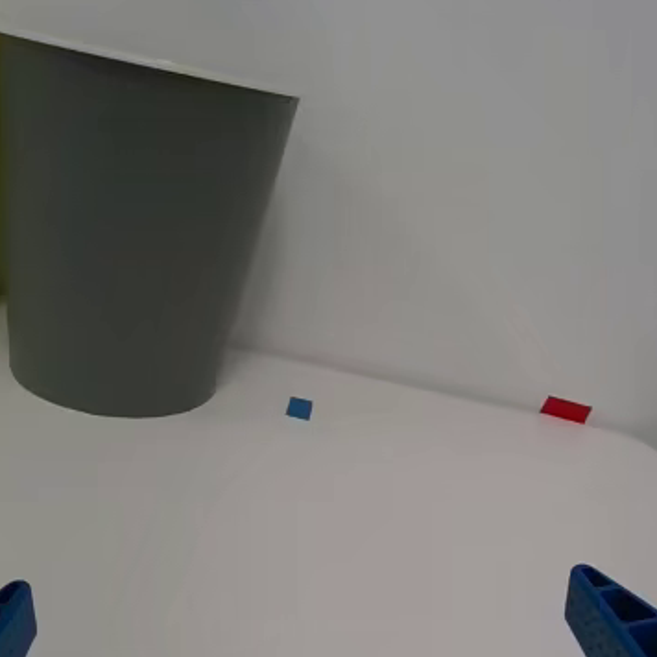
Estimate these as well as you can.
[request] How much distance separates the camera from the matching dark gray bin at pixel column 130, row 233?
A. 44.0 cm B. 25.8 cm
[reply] A. 44.0 cm
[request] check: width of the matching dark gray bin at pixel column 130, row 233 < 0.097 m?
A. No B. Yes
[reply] A. No
